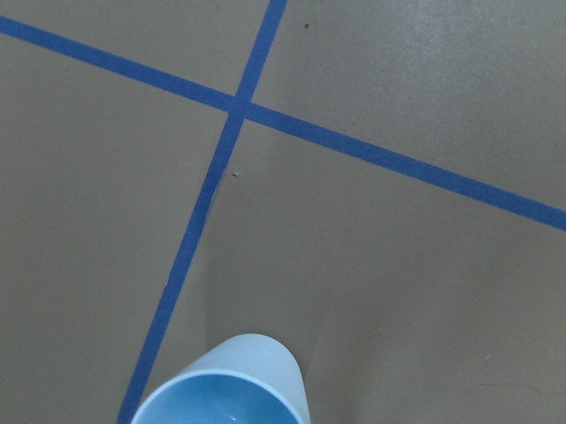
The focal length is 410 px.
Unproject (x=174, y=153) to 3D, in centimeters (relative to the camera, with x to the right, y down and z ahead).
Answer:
(-6.4, -3.4, 24.2)

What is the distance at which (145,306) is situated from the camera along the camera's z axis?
0.24 metres

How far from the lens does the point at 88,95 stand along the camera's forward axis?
0.810ft

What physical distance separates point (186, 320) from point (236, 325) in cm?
3.1

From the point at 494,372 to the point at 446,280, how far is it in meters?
0.06

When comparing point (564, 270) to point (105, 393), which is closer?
point (564, 270)

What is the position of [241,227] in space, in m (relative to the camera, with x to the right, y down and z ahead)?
(-0.024, 0.010, 0.239)

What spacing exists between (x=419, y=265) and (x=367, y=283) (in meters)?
0.03

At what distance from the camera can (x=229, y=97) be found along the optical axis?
0.24 metres

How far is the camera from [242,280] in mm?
239

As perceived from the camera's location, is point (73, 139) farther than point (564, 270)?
Yes

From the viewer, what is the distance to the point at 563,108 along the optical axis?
0.723 feet

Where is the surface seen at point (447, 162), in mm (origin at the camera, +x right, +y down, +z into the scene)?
(91, -27, 227)

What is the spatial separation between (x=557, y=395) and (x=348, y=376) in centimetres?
11.4

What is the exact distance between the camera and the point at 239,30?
0.24m

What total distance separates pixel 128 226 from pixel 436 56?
0.20m

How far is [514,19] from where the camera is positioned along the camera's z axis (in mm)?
222

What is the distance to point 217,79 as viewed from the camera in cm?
23.9

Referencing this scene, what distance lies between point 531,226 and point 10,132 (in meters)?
0.31

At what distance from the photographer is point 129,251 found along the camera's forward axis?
0.25 meters
